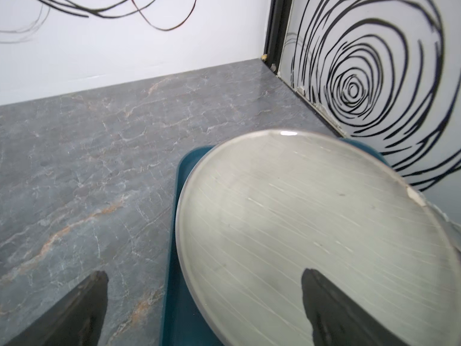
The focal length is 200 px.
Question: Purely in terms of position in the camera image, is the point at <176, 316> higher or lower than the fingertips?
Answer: lower

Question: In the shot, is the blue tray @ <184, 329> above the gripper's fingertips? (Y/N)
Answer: N

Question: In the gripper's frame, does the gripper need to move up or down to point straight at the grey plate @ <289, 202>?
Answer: down

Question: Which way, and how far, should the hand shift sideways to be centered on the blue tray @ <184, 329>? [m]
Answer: 0.016 m to the left

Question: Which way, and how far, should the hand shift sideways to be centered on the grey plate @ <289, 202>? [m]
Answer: 0.079 m to the right

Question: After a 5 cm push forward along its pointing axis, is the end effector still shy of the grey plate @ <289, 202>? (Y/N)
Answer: Y

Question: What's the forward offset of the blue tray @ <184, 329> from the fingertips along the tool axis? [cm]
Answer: 1.6 cm

